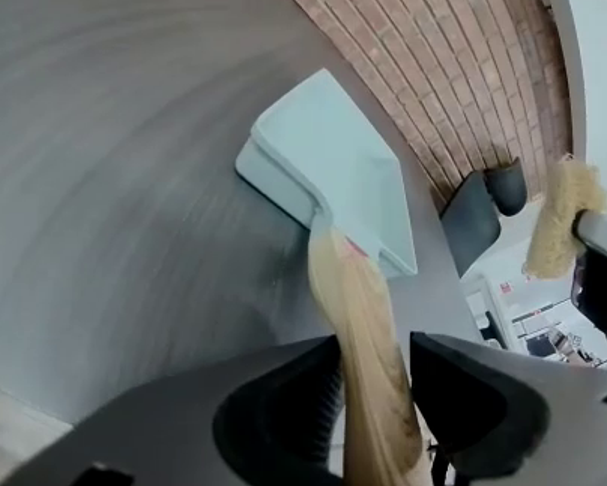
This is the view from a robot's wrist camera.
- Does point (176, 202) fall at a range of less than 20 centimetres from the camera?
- yep
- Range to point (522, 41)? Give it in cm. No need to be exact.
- 33 centimetres
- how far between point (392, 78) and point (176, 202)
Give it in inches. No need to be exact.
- 29 inches
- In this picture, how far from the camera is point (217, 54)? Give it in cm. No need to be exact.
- 16 centimetres
